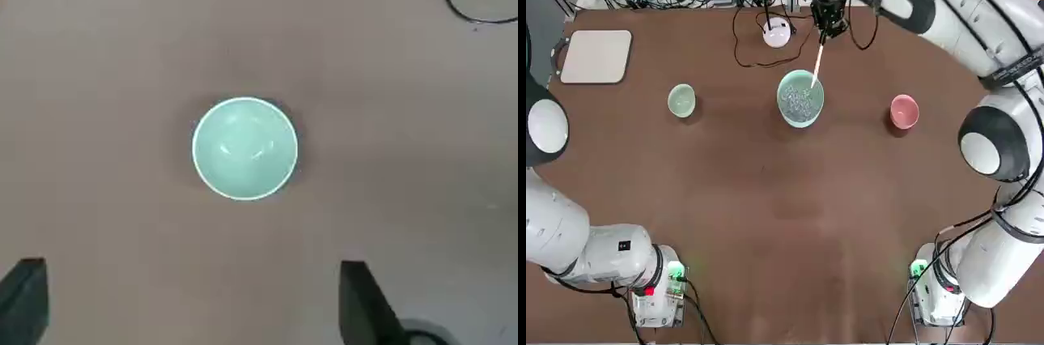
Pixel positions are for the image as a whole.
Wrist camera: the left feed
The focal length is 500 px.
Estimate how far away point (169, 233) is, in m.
0.644
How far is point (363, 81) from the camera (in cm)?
61.2
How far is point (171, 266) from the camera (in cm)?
64.9
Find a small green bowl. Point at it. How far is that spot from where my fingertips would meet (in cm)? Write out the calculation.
Where the fingertips would meet: at (196, 269), depth ≈ 15.6 cm
Small green bowl: at (245, 147), depth ≈ 61.8 cm
Ahead = object depth - fingertip depth = 61.8 - 15.6 = 46.2 cm
Right of the fingertips ≈ 3.6 cm
Down from the fingertips ≈ 0.0 cm
Straight-line distance = sqrt(ahead^2 + right^2 + down^2) = sqrt(46.2^2 + 3.6^2 + 0.0^2) = 46.3 cm
